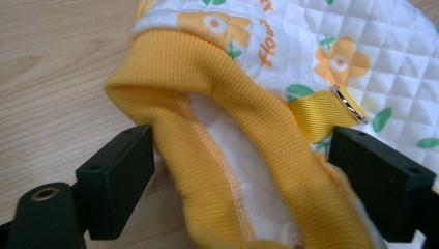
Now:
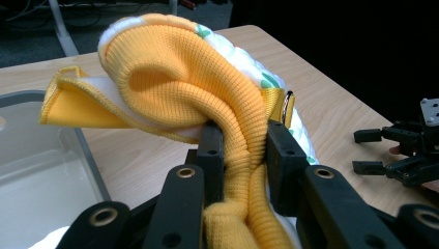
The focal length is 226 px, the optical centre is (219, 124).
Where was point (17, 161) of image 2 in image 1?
out of view
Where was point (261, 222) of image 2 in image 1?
moved
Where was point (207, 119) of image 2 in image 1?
moved
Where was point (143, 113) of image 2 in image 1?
moved
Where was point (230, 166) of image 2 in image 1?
moved
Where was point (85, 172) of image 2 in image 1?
out of view
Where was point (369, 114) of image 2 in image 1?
out of view
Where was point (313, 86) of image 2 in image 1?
out of view
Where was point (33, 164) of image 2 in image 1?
out of view
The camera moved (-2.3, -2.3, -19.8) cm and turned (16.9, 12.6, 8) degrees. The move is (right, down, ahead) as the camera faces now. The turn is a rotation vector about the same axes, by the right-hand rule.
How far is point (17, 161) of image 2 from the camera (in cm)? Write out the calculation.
In image 1: out of view, so can't triangulate
Depth: about 24.5 cm
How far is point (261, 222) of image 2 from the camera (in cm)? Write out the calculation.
In image 1: it moved, so can't triangulate
Depth: about 7.5 cm
